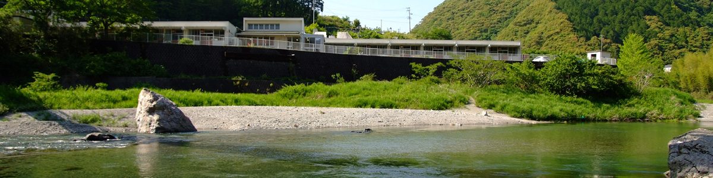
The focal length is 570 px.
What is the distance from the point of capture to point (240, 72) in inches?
1681

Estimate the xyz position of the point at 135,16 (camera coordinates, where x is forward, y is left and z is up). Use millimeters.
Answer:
(43875, 16937, 5585)

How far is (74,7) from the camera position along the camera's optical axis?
42125 mm

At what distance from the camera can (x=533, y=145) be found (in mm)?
19375

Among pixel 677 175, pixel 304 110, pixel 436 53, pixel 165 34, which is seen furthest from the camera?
pixel 436 53

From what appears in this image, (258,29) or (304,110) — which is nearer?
(304,110)

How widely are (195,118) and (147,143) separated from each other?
828 cm

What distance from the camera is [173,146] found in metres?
18.1

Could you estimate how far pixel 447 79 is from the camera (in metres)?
47.1

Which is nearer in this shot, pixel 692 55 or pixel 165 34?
pixel 165 34

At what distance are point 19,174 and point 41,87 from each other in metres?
21.2

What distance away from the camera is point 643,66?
5016 centimetres

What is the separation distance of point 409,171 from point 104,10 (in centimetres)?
3511

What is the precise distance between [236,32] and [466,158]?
50.0m

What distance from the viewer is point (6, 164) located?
45.8ft

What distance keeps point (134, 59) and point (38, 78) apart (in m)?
7.28

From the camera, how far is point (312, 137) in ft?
72.3

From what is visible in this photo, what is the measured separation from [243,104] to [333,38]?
35.5m

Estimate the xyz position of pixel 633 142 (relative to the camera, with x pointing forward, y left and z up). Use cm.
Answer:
(2095, -1016, -195)

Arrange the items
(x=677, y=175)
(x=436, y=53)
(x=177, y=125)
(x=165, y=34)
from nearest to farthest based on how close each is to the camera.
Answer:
1. (x=677, y=175)
2. (x=177, y=125)
3. (x=165, y=34)
4. (x=436, y=53)

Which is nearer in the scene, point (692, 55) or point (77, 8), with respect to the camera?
point (77, 8)

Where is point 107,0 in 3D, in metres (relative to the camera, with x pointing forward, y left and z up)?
(42.78, 18.60, 6.65)

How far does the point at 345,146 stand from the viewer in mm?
18609
